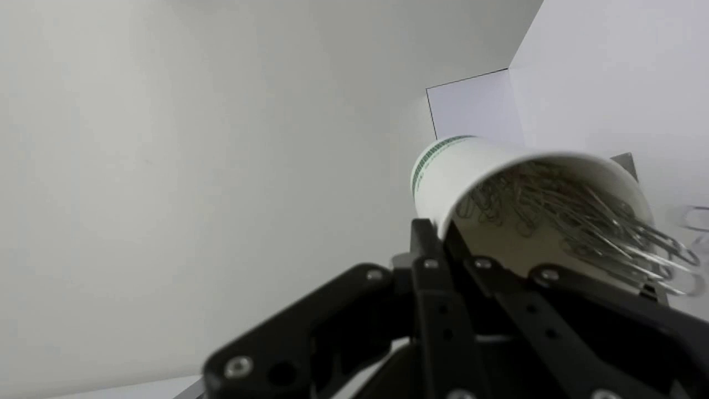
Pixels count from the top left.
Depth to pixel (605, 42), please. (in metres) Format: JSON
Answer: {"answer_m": 0.245}
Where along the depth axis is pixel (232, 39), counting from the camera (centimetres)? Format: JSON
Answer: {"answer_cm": 57.5}
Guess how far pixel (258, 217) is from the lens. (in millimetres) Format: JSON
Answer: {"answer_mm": 573}
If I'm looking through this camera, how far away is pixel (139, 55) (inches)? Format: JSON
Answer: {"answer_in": 23.5}
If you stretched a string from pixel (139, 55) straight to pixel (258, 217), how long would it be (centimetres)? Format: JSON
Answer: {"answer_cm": 29.8}
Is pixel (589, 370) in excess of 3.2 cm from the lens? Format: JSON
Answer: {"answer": true}
